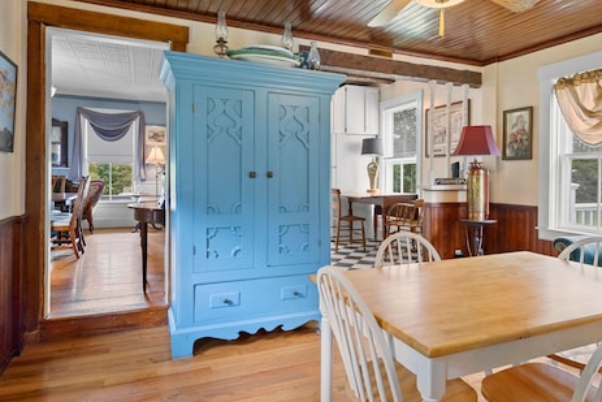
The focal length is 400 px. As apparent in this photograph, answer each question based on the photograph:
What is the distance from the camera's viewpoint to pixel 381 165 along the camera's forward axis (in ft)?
21.7

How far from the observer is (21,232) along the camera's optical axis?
2.59 meters

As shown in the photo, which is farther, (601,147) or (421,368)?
(601,147)

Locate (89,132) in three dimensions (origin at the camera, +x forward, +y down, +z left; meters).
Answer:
(7.32, -1.27, 3.90)

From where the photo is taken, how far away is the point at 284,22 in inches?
123

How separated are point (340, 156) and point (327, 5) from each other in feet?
12.5

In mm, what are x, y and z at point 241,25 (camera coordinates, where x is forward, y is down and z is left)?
(3094, -1382, 472)

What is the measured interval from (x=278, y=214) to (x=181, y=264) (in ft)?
2.36

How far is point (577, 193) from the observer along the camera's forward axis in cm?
355

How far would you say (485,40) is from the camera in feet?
11.5

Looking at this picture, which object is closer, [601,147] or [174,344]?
[174,344]

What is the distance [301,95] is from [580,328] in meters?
2.08

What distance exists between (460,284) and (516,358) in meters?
0.45

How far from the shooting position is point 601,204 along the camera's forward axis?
341 cm

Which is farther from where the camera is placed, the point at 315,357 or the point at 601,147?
the point at 601,147

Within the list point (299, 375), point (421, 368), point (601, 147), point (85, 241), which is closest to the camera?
point (421, 368)

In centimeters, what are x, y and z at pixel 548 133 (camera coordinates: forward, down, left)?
(362, -62, -225)

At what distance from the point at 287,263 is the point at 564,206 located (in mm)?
2615

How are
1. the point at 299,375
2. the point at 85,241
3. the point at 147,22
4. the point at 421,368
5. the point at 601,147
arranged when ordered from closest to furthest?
the point at 421,368 < the point at 299,375 < the point at 147,22 < the point at 601,147 < the point at 85,241

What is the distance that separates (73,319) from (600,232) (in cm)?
417

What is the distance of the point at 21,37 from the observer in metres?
2.52

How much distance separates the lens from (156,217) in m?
3.30

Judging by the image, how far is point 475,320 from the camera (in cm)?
125
